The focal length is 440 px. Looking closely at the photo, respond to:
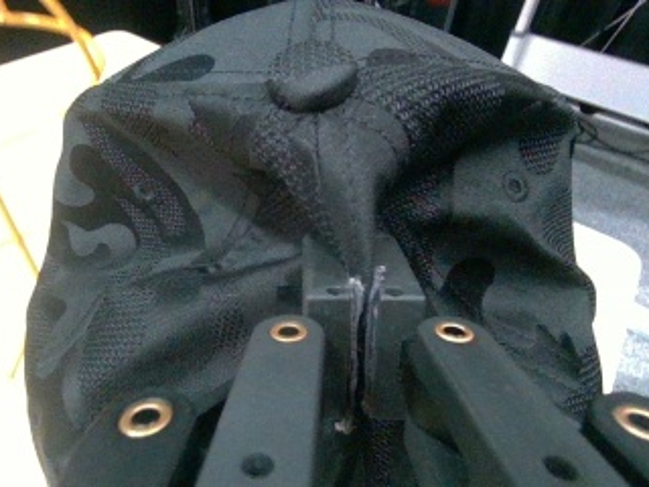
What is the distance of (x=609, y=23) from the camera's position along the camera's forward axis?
1.51 meters

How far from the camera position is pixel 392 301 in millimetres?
82

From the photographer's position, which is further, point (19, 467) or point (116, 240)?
point (19, 467)

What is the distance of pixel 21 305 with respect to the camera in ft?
1.09

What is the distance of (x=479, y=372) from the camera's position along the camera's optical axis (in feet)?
0.21

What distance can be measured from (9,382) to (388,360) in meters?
0.31

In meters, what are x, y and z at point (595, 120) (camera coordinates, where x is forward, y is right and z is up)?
(1.936, 1.157, 0.526)

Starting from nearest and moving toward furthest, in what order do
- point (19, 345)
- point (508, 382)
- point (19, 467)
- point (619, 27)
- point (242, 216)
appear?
point (508, 382), point (242, 216), point (19, 467), point (19, 345), point (619, 27)

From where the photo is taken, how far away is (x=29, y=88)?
1.919 ft

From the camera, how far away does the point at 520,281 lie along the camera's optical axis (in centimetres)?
13.1

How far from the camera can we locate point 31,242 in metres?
0.38

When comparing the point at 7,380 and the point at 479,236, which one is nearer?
the point at 479,236

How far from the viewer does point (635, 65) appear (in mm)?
1486

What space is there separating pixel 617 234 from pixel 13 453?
63.66 inches

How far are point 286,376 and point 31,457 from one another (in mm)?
285

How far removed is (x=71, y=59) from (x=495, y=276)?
735mm

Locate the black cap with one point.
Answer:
(278, 203)

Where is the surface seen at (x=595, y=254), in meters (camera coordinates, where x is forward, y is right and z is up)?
(0.433, 0.258, -0.011)
